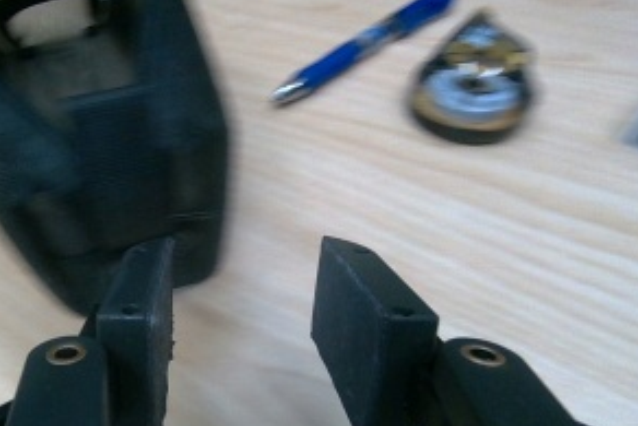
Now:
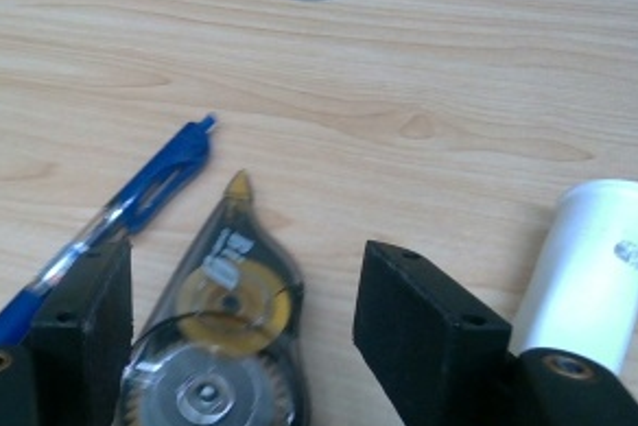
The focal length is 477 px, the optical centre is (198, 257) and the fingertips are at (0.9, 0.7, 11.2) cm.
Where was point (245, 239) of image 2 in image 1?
[489, 29]
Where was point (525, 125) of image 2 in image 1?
out of view
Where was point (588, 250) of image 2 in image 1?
out of view
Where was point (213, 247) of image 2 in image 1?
[462, 32]
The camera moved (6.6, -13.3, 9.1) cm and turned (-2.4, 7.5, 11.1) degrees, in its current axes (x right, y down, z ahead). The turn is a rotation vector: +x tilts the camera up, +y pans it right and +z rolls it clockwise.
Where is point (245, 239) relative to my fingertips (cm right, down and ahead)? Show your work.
In image 1: (489, 29)
Lens distortion: small
Without the rotation = (489, 29) rotated by (2.4, -7.5, -11.1) degrees = (367, -25)
Shift in y = -25 − 239 = -264 px
Pixels from centre = -25 − 257 = -282 px
Depth = (focal length × move down − pixels from centre × move ahead) ÷ shift = (477 × (-13.3) − (-282) × 9.1) ÷ (-264) = (-6344.1 − (-2566.2)) ÷ (-264) = -3777.9 ÷ (-264) = 14.3 cm
Right of the camera = (x − centre x) × depth ÷ focal length = (245 − 198) × 14.3 ÷ 477 = 1.4 cm
Down from the camera = (y − centre y) × depth ÷ focal length = (239 − 257) × 14.3 ÷ 477 = -0.5 cm
Offset = (right, down, depth) − fingertips = (1.4, -0.5, 14.3) − (0.9, 0.7, 11.2) = (0.5, -1.2, 3.1) cm
Is that point where the fingertips would close? no
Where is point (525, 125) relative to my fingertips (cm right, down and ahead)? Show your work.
In image 1: out of view, so can't triangulate
Estimated depth ≈ 17.9 cm
Right of the camera = (x − centre x) × depth ÷ focal length = (525 − 198) × 17.9 ÷ 477 = 12.3 cm
Down from the camera = (y − centre y) × depth ÷ focal length = (125 − 257) × 17.9 ÷ 477 = -5.0 cm
Offset = (right, down, depth) − fingertips = (12.3, -5.0, 17.9) − (0.9, 0.7, 11.2) = (11.4, -5.7, 6.7) cm
Is that point where the fingertips would close? no
